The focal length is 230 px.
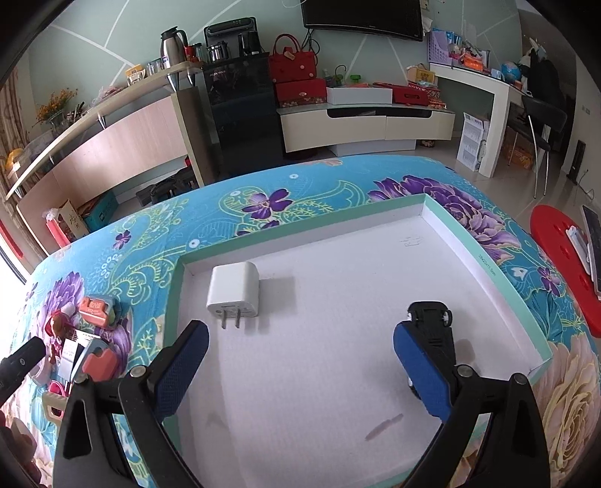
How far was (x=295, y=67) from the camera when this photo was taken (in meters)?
1.00

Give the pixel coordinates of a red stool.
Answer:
(564, 259)

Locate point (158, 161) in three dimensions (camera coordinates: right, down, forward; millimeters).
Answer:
(-871, -601, 1138)

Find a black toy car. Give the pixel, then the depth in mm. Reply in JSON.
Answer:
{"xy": [432, 327], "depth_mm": 136}

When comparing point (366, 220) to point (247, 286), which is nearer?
point (247, 286)

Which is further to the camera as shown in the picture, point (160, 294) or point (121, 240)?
point (121, 240)

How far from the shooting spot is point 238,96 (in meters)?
0.88

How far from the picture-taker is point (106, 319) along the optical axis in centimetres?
18.3

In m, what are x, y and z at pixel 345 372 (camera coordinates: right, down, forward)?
(0.033, 0.083, 0.150)

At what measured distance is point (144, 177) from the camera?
131.1cm

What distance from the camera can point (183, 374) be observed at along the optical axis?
0.08 metres

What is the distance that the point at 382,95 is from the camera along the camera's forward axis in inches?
42.91

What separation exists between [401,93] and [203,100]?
4.143 feet

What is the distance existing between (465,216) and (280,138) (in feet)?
3.57

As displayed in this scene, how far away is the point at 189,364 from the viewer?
0.09 meters

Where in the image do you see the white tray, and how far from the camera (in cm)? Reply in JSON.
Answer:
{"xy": [485, 259], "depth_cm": 16.8}

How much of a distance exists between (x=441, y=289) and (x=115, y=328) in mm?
351

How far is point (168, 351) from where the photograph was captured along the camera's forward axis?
0.256 ft

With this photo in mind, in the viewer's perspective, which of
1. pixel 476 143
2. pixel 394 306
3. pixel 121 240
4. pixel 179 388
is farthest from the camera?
pixel 476 143

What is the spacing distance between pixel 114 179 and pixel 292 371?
1.65 meters

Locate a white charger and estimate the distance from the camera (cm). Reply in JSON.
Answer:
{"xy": [233, 295], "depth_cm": 17.8}
